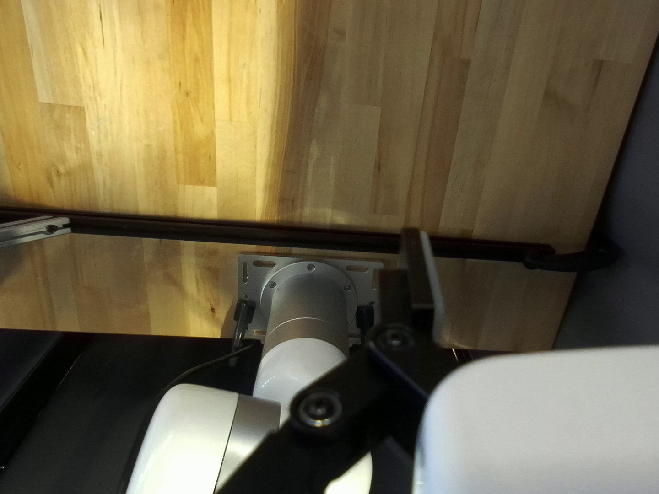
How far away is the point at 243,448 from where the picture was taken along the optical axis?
1.167 feet

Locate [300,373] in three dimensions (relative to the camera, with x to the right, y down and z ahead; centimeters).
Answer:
(-2.6, 11.3, 43.5)

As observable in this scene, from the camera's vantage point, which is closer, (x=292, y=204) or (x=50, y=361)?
(x=292, y=204)

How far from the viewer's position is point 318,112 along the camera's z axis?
550mm

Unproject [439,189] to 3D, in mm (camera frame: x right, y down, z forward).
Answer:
(135, -71, 589)

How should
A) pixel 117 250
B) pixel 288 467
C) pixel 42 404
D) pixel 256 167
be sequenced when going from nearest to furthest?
1. pixel 288 467
2. pixel 256 167
3. pixel 117 250
4. pixel 42 404

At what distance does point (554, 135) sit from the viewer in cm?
56.3

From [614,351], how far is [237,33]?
0.521 m

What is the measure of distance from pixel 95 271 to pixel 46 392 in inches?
17.40

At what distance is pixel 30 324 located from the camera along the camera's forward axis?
2.171 feet

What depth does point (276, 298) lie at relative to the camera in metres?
0.555

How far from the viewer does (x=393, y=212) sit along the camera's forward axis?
600 mm

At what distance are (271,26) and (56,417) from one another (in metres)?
0.776

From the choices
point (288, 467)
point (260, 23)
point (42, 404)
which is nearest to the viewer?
point (288, 467)

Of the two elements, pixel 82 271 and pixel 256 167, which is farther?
pixel 82 271

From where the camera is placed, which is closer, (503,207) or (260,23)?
(260,23)

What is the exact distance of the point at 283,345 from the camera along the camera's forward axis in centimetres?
46.3

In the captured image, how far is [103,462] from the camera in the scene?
797mm

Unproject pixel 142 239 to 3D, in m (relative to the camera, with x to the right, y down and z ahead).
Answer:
(-0.229, -0.009, 0.610)

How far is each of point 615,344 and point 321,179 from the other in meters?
0.408

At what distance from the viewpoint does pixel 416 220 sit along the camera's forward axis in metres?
0.606

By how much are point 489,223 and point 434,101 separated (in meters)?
0.172

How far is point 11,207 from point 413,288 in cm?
62.1
